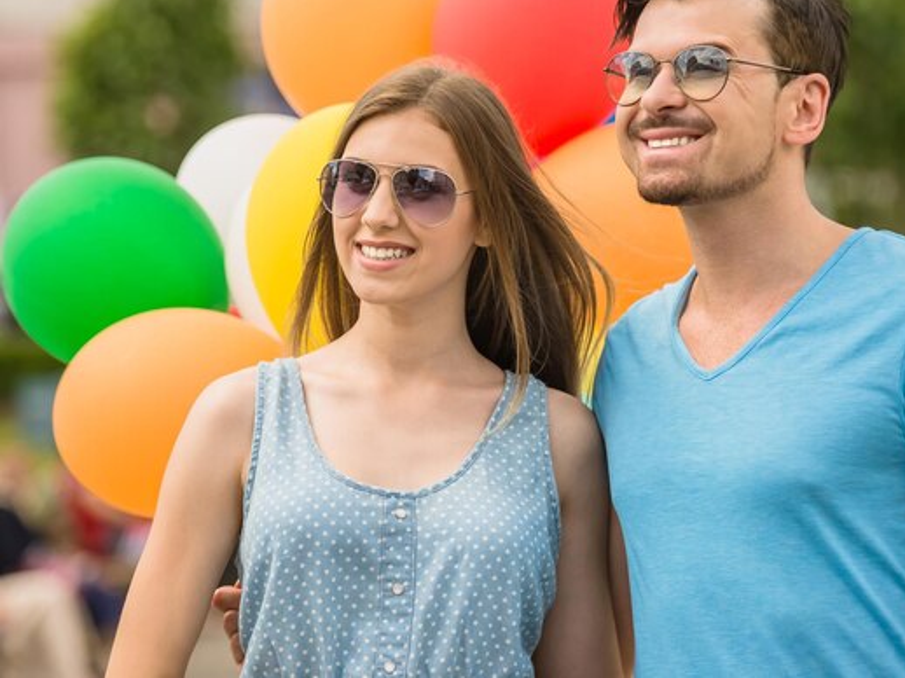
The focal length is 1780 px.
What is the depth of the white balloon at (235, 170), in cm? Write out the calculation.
Edge pixels: (293, 117), (220, 238)
True span ≈ 33.4 cm
Span in pixels = sqrt((293 - 220)^2 + (238 - 117)^2) = 141 px
Distance = focal length * true span / span in pixels = 1780 * 33.4 / 141 = 421.6 cm
